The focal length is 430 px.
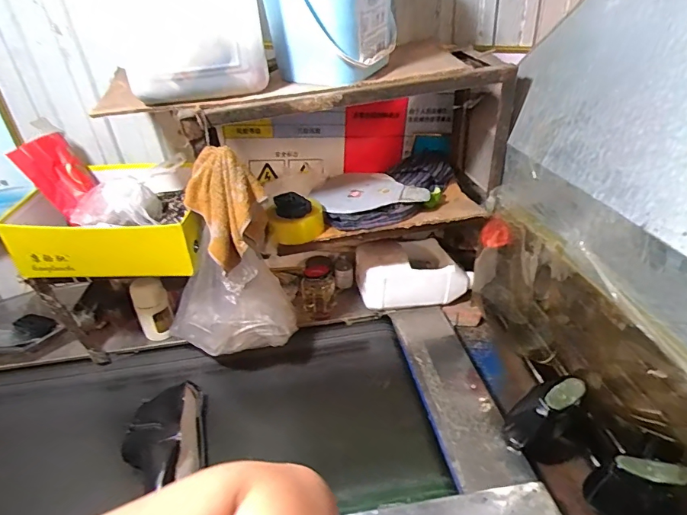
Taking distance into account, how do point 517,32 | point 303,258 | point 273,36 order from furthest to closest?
point 303,258 → point 517,32 → point 273,36

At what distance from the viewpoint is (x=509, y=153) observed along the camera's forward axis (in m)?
0.872

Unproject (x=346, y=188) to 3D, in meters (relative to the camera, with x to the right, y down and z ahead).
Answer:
(0.007, -0.163, 1.019)

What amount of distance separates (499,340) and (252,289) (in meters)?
0.613

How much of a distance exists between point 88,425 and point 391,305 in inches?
30.96

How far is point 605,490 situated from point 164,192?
98.5 centimetres

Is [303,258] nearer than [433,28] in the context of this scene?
No

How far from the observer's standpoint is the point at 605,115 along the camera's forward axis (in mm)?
657

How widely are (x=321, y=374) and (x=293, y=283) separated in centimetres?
34.2

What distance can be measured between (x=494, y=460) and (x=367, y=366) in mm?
328

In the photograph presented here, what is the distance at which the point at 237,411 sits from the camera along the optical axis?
3.092 feet

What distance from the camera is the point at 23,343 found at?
1048mm

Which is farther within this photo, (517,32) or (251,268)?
(517,32)

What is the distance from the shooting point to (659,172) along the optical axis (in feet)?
1.833

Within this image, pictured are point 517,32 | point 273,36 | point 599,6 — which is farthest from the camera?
point 517,32

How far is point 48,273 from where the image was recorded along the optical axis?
807mm

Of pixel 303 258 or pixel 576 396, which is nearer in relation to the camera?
pixel 576 396

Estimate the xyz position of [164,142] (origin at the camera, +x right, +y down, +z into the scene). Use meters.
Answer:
(-0.428, -0.276, 1.033)

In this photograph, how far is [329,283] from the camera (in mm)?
1072

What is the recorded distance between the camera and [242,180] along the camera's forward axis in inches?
28.58

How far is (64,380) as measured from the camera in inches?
38.79

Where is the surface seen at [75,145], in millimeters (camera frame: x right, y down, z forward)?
(-579, -241, 933)

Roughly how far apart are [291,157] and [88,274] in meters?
0.521
